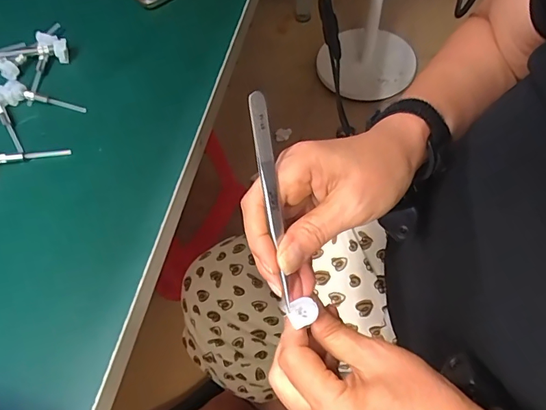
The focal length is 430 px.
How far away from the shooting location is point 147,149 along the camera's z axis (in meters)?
0.321

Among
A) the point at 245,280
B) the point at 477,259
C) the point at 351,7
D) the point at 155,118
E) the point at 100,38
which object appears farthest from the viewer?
the point at 351,7

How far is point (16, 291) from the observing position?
274mm

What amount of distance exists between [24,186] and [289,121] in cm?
98.9

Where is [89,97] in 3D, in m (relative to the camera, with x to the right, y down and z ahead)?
(-0.144, -0.085, 0.339)

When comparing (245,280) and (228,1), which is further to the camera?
(245,280)

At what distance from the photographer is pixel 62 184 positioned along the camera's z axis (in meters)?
0.309

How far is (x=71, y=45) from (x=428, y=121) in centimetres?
30.9

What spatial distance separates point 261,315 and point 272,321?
0.015 m

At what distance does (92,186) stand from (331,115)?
3.453 ft

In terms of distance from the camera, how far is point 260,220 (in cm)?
25.1

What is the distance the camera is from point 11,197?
1.008ft

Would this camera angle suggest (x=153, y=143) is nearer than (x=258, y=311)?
Yes

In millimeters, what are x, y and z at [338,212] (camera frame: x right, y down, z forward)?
(39, 4, 256)

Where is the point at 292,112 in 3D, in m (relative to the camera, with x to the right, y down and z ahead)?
(0.058, -0.270, 1.256)

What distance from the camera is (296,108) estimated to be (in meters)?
1.260

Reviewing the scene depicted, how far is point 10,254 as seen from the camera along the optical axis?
0.286 meters

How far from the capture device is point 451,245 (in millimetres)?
323

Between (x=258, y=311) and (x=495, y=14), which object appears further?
(x=258, y=311)

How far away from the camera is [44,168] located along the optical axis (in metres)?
0.316

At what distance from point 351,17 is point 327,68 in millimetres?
444

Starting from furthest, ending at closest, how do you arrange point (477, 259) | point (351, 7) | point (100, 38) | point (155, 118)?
point (351, 7) → point (100, 38) → point (155, 118) → point (477, 259)

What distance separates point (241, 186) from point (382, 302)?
69.3cm
